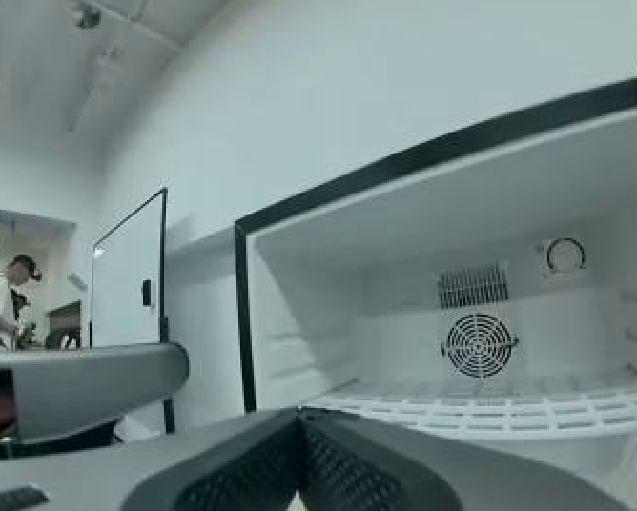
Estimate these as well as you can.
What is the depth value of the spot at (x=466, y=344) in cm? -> The photo places the spot at (x=466, y=344) at a depth of 33.8 cm.
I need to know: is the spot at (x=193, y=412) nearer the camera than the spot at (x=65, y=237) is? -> yes
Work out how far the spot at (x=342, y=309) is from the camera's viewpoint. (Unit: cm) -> Relative to the camera, the spot at (x=342, y=309) sits at a depth of 40.2 cm.
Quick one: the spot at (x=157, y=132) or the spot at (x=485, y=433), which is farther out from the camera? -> Out of the spot at (x=485, y=433) and the spot at (x=157, y=132), the one further from the camera is the spot at (x=157, y=132).
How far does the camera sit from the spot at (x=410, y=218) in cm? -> Along the camera's viewing axis, the spot at (x=410, y=218) is 26.0 cm out.
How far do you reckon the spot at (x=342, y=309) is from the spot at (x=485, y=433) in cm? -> The distance from the spot at (x=342, y=309) to the spot at (x=485, y=433) is 25.1 cm.
